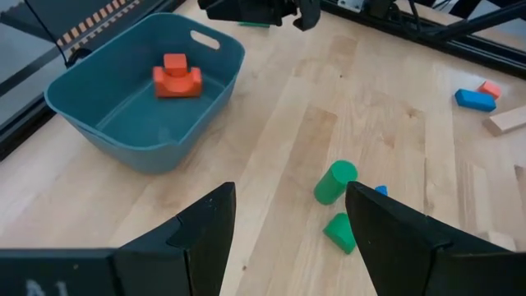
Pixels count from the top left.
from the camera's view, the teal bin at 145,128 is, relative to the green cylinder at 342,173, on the left.
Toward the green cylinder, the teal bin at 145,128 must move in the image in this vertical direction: down.
